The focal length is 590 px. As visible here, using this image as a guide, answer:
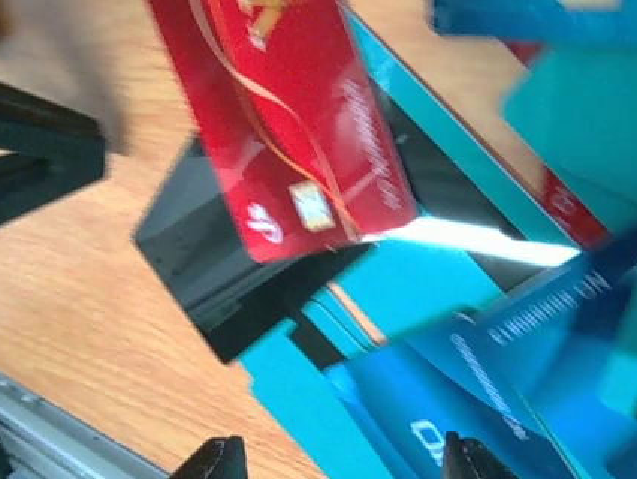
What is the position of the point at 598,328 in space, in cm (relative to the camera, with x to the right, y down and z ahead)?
(5.1, 1.6, 10.5)

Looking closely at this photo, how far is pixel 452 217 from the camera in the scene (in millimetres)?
120

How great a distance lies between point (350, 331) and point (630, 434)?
0.224 ft

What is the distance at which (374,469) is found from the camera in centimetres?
16.6

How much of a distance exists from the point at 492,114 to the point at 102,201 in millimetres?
141

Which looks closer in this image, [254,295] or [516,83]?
[516,83]

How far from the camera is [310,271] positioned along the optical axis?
151 millimetres

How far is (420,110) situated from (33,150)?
4.14 inches

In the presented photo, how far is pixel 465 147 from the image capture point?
0.11 meters

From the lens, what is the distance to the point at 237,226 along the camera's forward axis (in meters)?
0.16

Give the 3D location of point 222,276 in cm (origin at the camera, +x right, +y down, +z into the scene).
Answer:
(-2.8, 1.1, 17.5)

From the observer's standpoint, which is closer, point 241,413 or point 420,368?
point 420,368

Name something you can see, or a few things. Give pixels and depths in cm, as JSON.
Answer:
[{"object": "red card", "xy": [278, 86], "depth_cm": 13.3}]

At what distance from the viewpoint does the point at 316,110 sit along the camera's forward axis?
0.13m

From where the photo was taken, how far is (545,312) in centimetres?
11.1

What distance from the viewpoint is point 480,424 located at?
0.13 meters

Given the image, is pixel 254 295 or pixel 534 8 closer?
pixel 534 8

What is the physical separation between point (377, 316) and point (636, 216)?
0.215ft
